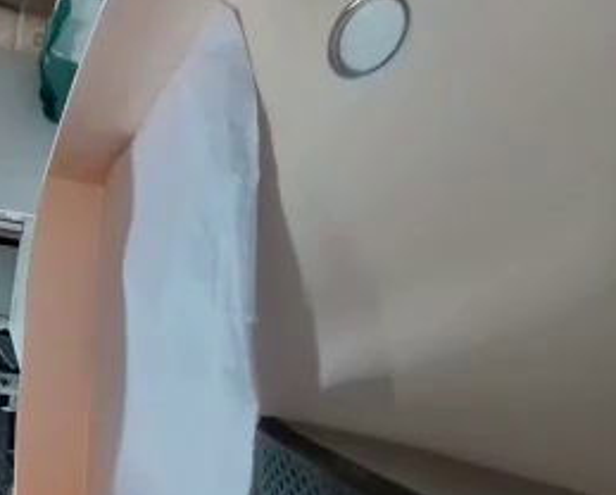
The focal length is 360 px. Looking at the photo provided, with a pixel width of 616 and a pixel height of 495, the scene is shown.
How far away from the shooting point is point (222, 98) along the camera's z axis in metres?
0.150

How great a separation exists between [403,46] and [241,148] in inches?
2.83

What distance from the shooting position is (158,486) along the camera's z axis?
11.9 cm

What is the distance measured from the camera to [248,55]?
0.143m

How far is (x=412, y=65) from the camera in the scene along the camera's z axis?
0.313 feet

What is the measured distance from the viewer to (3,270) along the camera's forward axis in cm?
172.8

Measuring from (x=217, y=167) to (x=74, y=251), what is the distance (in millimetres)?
133

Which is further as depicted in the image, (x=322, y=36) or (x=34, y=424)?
(x=34, y=424)

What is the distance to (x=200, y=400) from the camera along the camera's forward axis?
0.118 meters

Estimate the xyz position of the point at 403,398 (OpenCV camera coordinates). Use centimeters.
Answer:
(2.3, 3.3, 8.6)

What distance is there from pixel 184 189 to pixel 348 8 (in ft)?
0.280

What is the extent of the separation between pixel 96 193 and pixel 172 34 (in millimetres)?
128

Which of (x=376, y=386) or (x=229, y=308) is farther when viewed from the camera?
(x=229, y=308)

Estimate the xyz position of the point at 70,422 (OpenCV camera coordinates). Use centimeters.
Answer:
(-13.8, 11.5, 17.7)

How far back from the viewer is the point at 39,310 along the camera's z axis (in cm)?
17.7

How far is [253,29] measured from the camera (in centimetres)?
14.2

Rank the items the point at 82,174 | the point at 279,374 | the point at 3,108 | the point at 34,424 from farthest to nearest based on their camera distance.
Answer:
1. the point at 3,108
2. the point at 82,174
3. the point at 34,424
4. the point at 279,374

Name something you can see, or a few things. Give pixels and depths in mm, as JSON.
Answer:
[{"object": "peach folder", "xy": [58, 365], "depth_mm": 177}]
